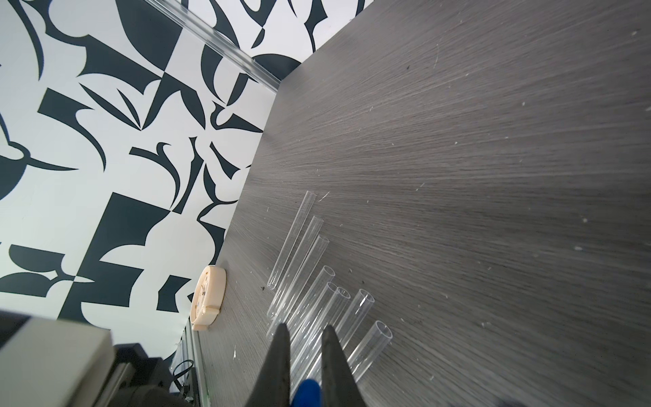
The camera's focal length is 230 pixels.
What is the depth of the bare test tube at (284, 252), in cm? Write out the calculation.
Real span: about 16.0 cm
Edges: (269, 288), (311, 192)
Span in the image = sqrt((311 - 269)^2 + (288 - 192)^2) = 105 px
Distance from the camera = focal length * real span / span in the image = 230 * 16.0 / 105 = 35.0 cm
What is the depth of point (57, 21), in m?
0.504
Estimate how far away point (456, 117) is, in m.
0.197
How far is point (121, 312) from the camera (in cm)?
60.9
